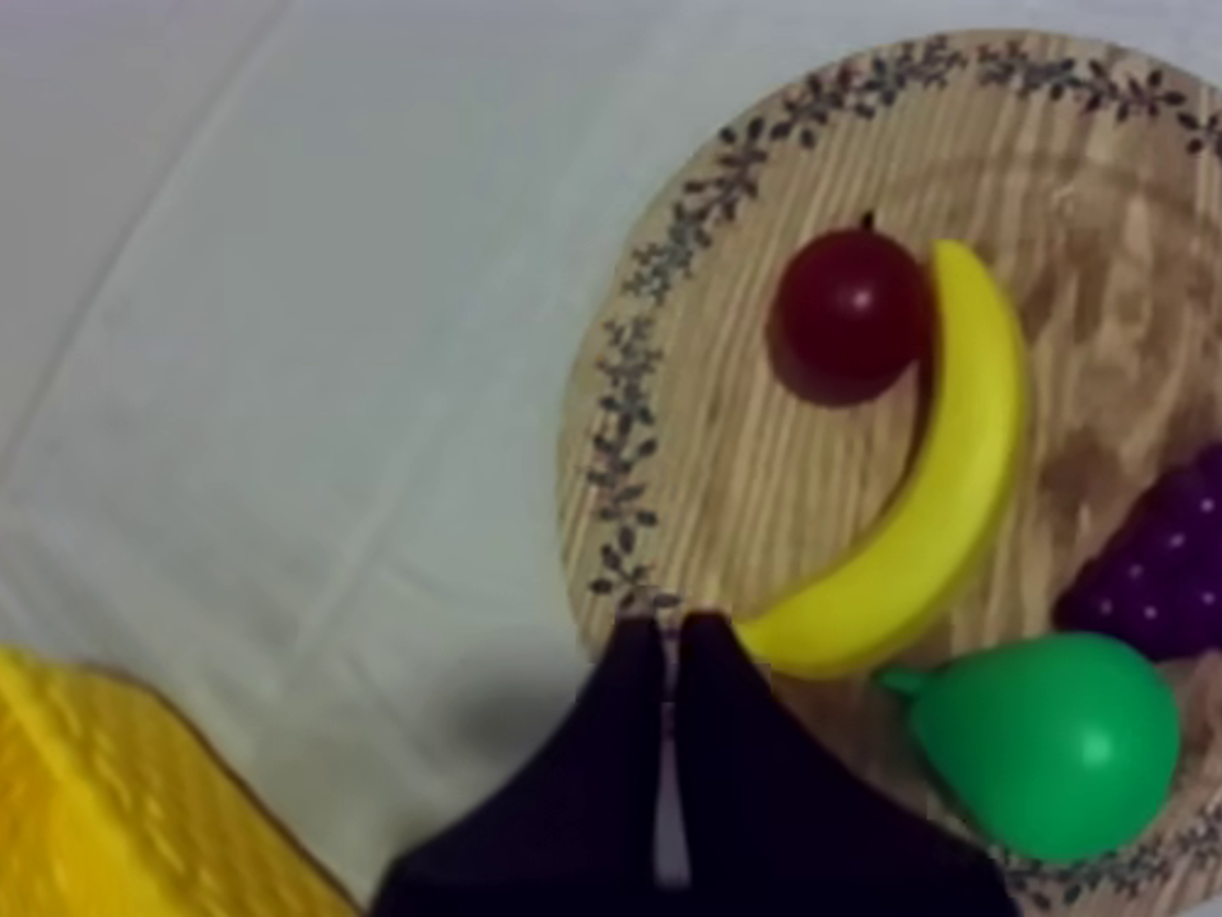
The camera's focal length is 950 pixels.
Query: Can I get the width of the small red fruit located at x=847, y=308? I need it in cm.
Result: I'd estimate 5.3 cm.
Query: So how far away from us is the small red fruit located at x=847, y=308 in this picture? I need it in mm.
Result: Somewhere near 282 mm.
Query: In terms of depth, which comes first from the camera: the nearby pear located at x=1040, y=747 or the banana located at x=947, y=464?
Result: The nearby pear is the nearer one.
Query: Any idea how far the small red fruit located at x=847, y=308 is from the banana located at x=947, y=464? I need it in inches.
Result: About 2.2 in apart.
